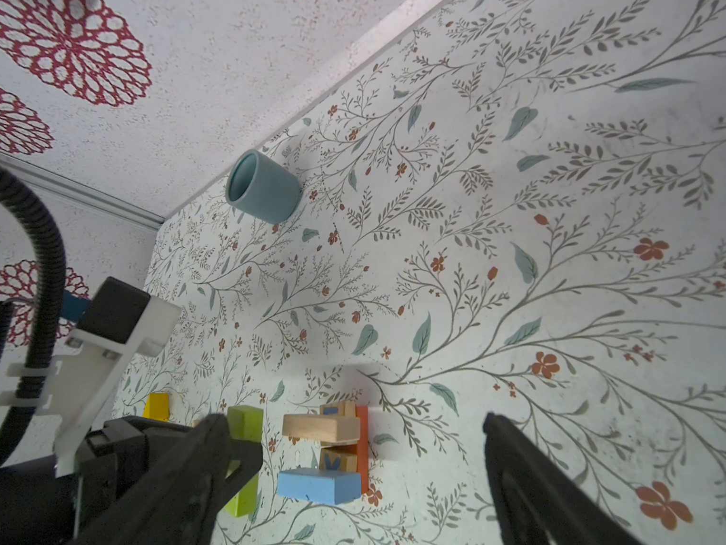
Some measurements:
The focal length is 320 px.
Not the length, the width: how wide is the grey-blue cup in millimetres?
72
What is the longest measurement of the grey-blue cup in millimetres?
102
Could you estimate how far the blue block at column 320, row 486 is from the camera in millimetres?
220
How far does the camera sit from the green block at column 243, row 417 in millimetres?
227
